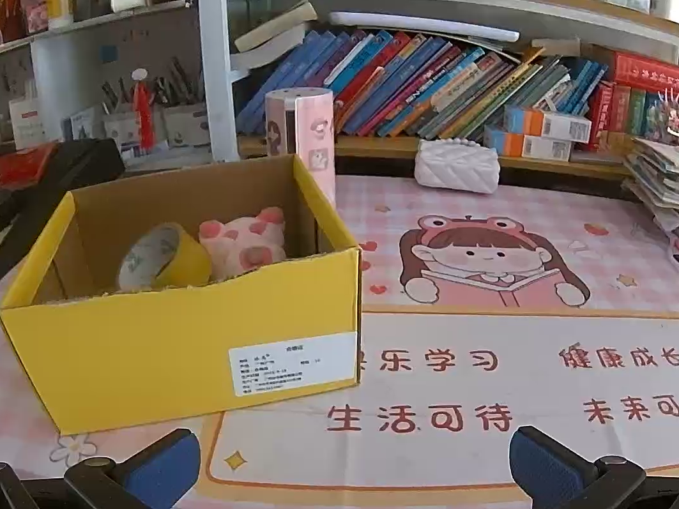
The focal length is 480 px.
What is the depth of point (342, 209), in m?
0.631
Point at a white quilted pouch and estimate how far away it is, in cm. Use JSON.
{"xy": [458, 167], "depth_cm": 65.9}
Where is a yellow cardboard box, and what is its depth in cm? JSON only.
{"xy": [177, 362], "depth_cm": 30.0}
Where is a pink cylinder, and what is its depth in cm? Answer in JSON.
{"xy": [301, 132], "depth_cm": 51.7}
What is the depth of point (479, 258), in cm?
52.8
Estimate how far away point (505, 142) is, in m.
0.726
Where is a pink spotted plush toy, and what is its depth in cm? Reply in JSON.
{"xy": [244, 244], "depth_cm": 41.2}
